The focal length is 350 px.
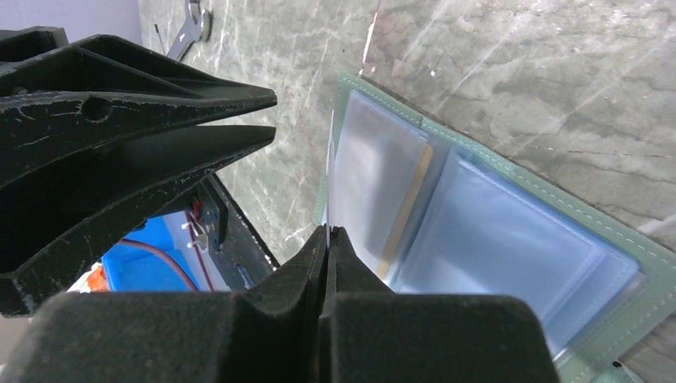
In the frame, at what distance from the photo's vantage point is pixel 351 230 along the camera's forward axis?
0.689 feet

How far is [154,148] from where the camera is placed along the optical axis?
0.526 feet

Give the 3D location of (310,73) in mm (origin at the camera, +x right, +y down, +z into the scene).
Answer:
(-21, -73, 215)

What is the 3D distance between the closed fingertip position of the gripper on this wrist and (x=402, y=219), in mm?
45

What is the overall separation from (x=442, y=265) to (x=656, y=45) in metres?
0.11

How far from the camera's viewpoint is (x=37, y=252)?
0.11 m

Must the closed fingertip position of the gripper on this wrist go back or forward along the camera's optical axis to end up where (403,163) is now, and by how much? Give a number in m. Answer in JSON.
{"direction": "forward", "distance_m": 0.021}

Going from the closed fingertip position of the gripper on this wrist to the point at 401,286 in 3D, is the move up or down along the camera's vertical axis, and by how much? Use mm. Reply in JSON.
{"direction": "down", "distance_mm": 33}

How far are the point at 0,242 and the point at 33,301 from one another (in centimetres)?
2.2

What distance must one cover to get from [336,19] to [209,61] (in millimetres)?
205

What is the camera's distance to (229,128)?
0.18 metres

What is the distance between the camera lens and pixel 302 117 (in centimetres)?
23.2

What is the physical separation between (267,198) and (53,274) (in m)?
0.19

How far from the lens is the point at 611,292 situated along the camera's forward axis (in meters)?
0.11

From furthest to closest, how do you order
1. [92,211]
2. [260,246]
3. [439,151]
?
1. [260,246]
2. [439,151]
3. [92,211]

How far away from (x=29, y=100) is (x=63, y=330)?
0.318 feet

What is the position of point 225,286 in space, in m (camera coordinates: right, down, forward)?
(-0.155, 0.126, 0.449)

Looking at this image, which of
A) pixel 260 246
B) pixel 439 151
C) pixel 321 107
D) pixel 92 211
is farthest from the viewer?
pixel 260 246

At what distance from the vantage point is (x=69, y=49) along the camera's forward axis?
130 millimetres

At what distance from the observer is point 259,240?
337 millimetres

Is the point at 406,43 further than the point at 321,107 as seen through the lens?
No

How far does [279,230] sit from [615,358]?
0.23m

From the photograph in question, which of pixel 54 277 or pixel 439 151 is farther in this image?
pixel 439 151

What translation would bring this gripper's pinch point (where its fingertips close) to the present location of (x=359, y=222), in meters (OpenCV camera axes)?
(0.014, 0.000, 0.055)

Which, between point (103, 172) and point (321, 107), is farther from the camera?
point (321, 107)

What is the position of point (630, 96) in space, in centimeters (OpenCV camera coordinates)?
(8.2, -2.7, 9.8)

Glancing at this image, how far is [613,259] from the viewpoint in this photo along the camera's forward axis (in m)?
0.11
